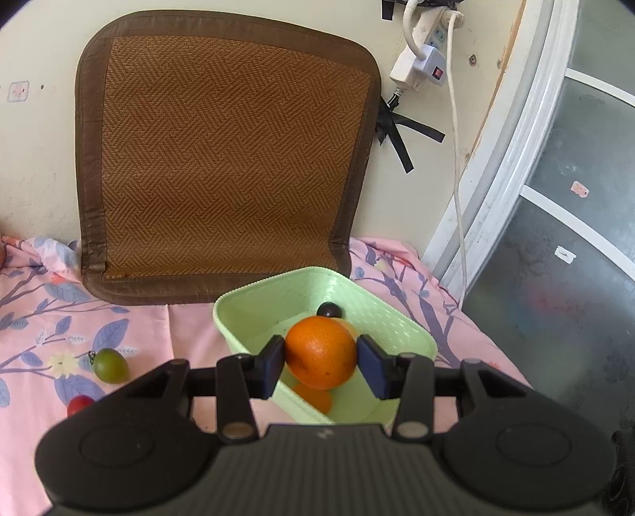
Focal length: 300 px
Could you tell me the width of the small orange at column 320, row 350 in centimetres? A rough figure will do. Use a full sentence.
The breadth of the small orange at column 320, row 350 is about 3 centimetres.
If I drew a straight line from the small dark fruit at column 331, row 307 to the light green basket at column 250, row 314, how long would it be in centimetres? A rough figure will do. Use a full sentence.
The small dark fruit at column 331, row 307 and the light green basket at column 250, row 314 are 9 centimetres apart.
Which is the closer of the two, the small dark fruit at column 331, row 307 or the light green basket? Use a full sentence.
Looking at the small dark fruit at column 331, row 307 and the light green basket, what sits nearer the lens is the light green basket.
